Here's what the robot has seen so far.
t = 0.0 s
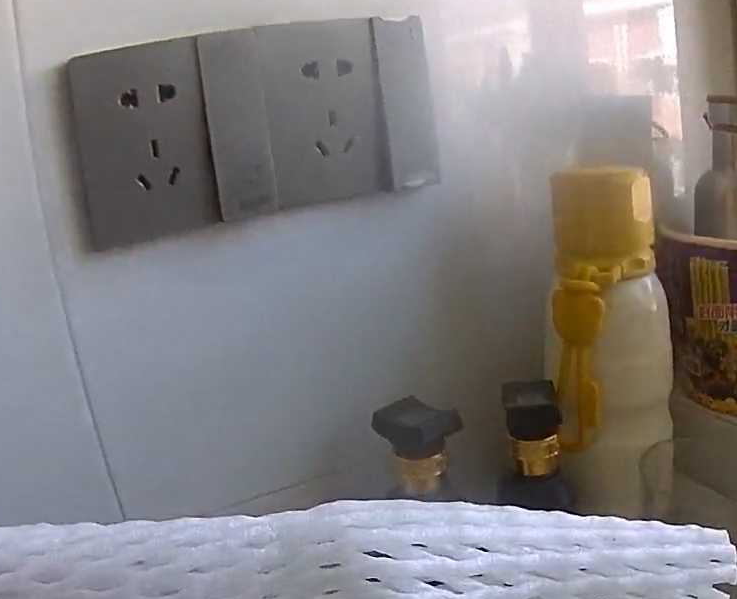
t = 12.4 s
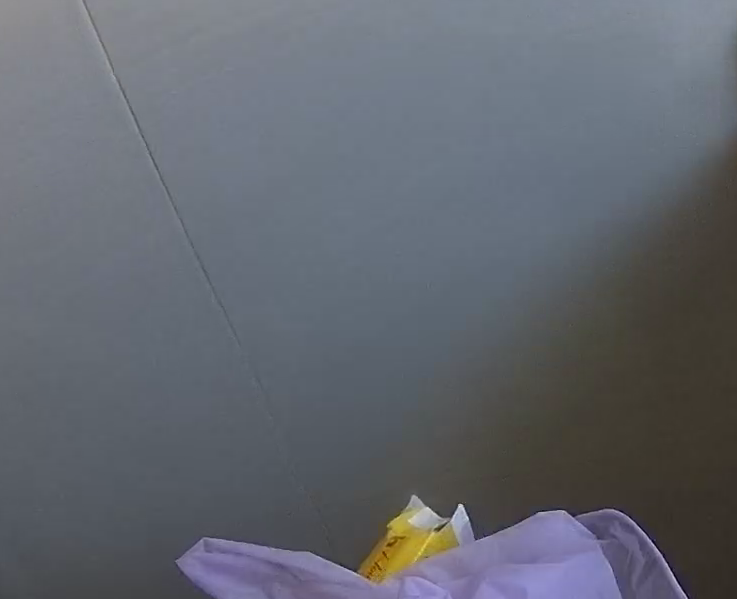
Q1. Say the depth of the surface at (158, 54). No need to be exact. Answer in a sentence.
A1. The photo places the surface at (158, 54) at a depth of 16 in.

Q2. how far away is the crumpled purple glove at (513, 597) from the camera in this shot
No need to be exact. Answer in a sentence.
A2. The camera sees the crumpled purple glove at (513, 597) at a depth of 5 in.

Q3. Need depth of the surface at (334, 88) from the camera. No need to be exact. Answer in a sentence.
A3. The camera is separated from the surface at (334, 88) by 16 in.

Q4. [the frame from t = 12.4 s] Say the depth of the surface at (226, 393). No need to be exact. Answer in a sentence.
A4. The range from the camera to the surface at (226, 393) is 20 in.

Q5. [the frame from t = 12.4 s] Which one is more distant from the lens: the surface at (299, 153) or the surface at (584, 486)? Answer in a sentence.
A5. Between the surface at (299, 153) and the surface at (584, 486), the more distant from the lens is the surface at (584, 486).

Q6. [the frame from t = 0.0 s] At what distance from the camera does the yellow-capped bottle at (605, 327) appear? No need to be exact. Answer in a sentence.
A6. The yellow-capped bottle at (605, 327) appears at a camera distance of 14 in.

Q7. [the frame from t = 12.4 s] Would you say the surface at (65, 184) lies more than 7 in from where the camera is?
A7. Yes

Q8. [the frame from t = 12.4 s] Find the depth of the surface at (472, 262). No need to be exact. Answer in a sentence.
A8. In camera coordinates, the surface at (472, 262) has a depth of 17 in.

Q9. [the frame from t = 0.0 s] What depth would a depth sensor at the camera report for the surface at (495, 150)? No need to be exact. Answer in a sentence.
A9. In camera coordinates, the surface at (495, 150) has a depth of 16 in.

